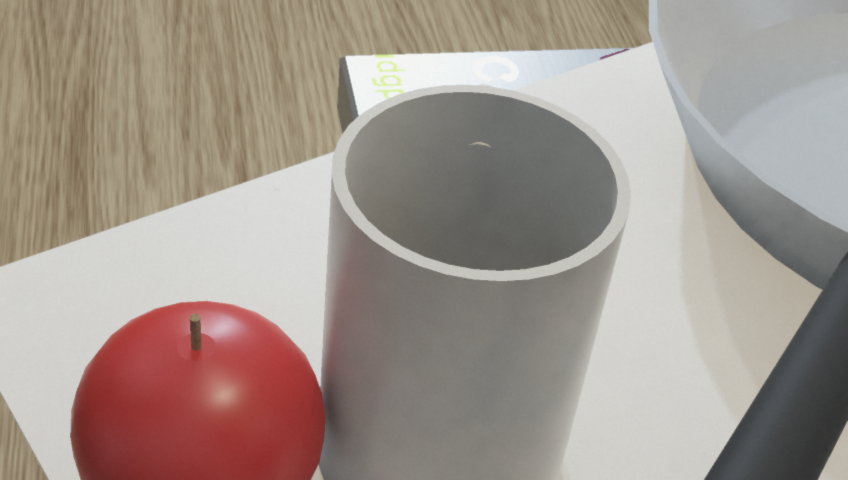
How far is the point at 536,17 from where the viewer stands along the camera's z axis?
1916 mm

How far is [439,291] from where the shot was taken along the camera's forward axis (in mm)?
277

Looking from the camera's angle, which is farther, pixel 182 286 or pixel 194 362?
pixel 182 286

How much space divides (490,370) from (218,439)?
6.5 centimetres

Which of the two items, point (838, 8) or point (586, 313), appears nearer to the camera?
point (586, 313)

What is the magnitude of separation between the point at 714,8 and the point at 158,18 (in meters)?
1.420

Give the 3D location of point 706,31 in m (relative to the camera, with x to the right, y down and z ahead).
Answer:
(0.110, -0.081, 0.508)

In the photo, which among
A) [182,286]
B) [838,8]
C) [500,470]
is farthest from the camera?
[838,8]

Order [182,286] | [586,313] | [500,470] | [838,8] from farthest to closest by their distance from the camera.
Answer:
[838,8]
[182,286]
[500,470]
[586,313]

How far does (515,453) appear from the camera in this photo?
318 millimetres

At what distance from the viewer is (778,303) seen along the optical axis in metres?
0.422

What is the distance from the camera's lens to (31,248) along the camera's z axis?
4.842 feet

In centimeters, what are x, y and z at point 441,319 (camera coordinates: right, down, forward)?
(0.4, 1.7, 28.2)

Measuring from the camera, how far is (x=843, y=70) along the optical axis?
517 mm

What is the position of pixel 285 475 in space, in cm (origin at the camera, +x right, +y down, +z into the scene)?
(-3.3, 5.6, 31.1)

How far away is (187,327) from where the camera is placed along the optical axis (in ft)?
1.031

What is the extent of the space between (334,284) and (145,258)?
0.126 meters

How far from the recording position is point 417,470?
319mm

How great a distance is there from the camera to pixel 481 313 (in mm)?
280

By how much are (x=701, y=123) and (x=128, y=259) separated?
0.611ft

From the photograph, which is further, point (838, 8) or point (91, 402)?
point (838, 8)

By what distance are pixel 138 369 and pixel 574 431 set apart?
5.24 inches

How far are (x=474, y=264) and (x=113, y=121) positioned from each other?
1.365 metres
